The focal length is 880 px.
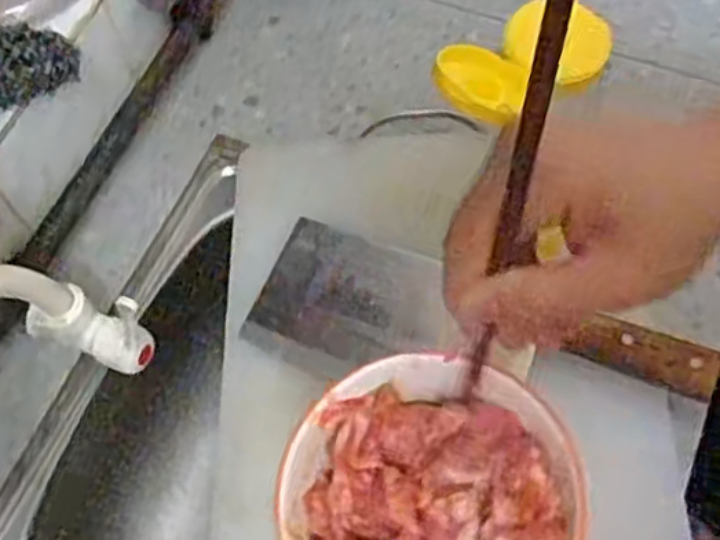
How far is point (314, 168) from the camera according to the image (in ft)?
2.090

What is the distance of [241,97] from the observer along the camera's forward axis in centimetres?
69.9

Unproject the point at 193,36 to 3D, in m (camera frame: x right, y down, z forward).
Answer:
(-0.133, -0.186, 0.681)

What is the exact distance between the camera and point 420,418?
0.370 m

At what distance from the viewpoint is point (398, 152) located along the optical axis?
642 mm

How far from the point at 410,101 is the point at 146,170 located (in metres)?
0.213

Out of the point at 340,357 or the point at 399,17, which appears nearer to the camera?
the point at 340,357

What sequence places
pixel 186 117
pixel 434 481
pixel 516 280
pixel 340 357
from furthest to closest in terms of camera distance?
1. pixel 186 117
2. pixel 340 357
3. pixel 434 481
4. pixel 516 280

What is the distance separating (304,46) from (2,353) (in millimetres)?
326

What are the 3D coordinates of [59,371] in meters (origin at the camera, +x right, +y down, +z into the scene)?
(-0.210, 0.070, 0.612)

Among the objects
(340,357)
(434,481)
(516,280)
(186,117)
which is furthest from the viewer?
(186,117)

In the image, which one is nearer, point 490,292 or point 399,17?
point 490,292

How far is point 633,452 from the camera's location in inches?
22.77

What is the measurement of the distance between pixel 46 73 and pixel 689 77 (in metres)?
0.486

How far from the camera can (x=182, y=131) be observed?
0.662m

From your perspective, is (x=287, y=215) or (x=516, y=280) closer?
(x=516, y=280)

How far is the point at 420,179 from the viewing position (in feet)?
2.079

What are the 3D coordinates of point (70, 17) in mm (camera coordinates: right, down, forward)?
(-197, -172, 576)

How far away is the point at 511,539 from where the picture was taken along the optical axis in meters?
0.324

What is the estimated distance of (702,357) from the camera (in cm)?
55.6

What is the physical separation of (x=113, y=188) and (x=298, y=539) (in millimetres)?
355

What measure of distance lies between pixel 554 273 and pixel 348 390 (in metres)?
0.107

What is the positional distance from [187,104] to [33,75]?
0.163 meters
